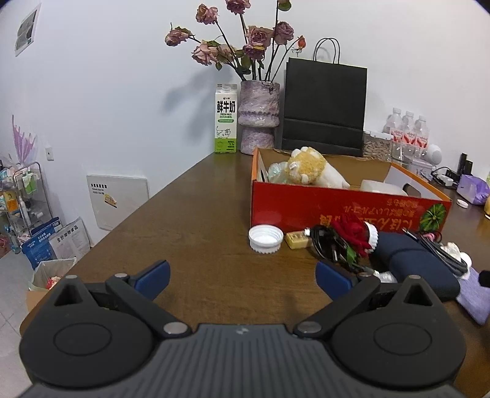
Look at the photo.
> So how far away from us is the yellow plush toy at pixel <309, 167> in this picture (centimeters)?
37.2
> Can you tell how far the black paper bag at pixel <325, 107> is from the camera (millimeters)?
626
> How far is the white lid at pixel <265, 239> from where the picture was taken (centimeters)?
26.6
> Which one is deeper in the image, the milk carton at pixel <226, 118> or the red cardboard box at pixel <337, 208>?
milk carton
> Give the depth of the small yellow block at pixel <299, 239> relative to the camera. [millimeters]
273
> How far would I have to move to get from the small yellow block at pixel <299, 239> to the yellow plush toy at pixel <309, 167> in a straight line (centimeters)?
15.2
